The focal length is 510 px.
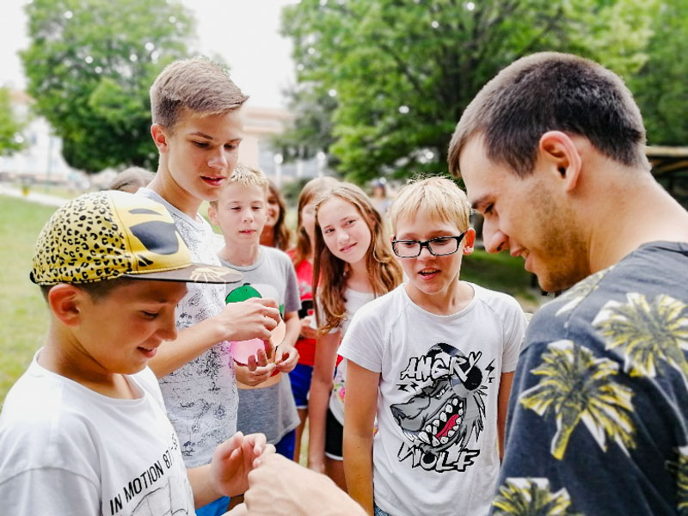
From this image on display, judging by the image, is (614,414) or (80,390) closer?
(614,414)

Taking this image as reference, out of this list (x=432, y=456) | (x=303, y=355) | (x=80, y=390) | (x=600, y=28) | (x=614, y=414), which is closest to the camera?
(x=614, y=414)

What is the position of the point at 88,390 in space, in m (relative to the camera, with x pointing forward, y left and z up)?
(1.36, 0.68, -0.35)

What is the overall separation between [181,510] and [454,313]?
1.36 m

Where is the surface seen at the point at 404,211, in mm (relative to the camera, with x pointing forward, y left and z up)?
(2455, -291, 221)

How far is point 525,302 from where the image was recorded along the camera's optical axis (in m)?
11.5

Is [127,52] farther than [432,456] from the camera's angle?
Yes

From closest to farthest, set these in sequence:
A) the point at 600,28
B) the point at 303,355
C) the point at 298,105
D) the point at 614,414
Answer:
the point at 614,414 < the point at 303,355 < the point at 600,28 < the point at 298,105

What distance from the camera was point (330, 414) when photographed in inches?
133

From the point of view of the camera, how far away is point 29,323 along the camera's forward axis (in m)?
9.11

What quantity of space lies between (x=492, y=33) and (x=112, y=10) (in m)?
25.4

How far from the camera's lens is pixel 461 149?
1.60 m

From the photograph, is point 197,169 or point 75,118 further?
point 75,118

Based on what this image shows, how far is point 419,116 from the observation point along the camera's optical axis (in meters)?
15.1

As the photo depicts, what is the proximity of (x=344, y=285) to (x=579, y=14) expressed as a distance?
513 inches

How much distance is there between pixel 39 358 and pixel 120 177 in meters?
2.64

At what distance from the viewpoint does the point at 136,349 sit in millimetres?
1457

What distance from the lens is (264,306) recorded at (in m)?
2.22

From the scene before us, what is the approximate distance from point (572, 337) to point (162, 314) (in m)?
1.09

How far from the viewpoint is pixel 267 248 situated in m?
3.60

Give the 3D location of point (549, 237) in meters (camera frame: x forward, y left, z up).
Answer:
(1.32, -0.53, 0.05)

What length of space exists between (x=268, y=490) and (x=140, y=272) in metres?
0.68

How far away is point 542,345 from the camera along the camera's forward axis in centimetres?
102
